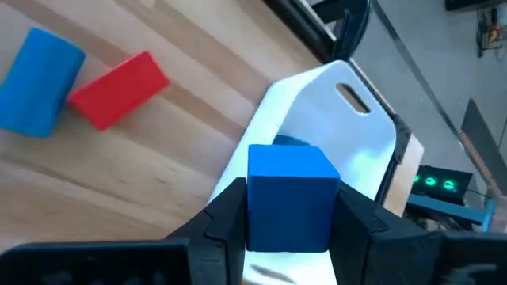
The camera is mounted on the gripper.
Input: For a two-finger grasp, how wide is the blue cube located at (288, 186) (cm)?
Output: 3
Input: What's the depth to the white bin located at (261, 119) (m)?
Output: 0.25
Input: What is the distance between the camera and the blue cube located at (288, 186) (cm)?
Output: 8
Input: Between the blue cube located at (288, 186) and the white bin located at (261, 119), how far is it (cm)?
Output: 18
